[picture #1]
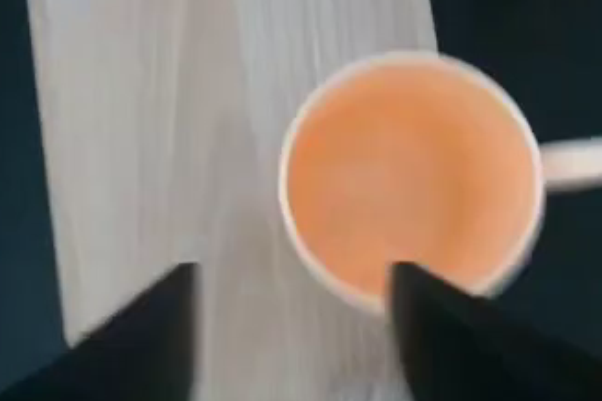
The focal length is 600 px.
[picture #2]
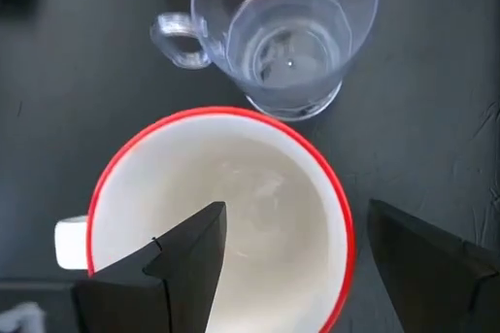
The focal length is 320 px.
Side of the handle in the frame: left.
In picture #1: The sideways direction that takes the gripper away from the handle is left.
